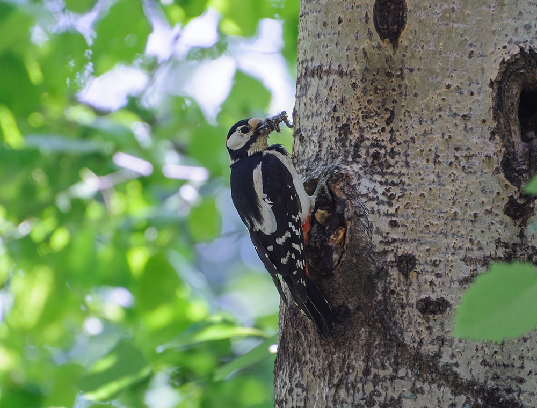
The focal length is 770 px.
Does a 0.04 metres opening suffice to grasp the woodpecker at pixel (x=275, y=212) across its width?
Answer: No.
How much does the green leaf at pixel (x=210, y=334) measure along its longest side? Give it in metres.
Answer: 0.090
